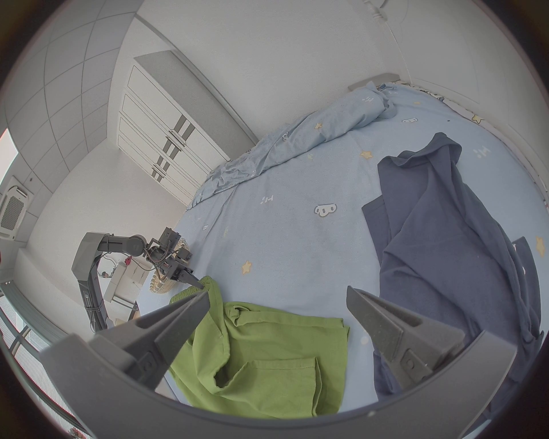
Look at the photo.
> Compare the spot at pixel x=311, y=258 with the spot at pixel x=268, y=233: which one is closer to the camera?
spot at pixel x=311, y=258
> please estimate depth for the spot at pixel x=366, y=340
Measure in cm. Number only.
13.6
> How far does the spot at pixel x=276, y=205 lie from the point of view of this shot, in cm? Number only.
45.0
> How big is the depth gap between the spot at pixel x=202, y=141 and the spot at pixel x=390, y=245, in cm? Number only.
108.1
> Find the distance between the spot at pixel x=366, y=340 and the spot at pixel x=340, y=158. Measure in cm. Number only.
43.6
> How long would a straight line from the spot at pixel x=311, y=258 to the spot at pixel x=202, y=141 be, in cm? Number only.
150.5
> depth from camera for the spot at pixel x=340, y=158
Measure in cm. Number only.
40.0
